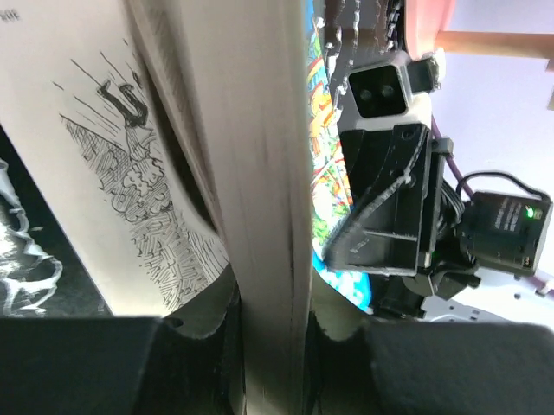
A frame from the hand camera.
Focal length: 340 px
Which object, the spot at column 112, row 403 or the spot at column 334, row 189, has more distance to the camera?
the spot at column 334, row 189
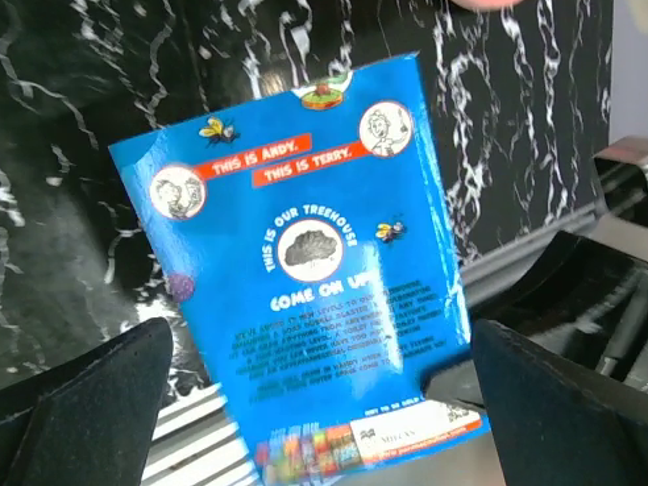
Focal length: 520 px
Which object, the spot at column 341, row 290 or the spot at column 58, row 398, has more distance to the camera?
the spot at column 341, row 290
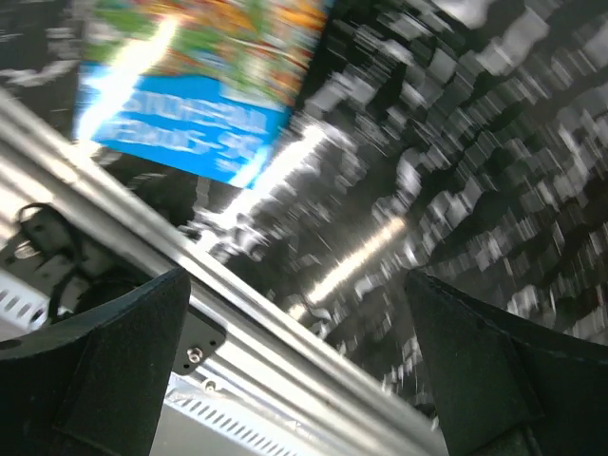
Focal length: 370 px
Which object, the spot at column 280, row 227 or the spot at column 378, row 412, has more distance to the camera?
the spot at column 378, row 412
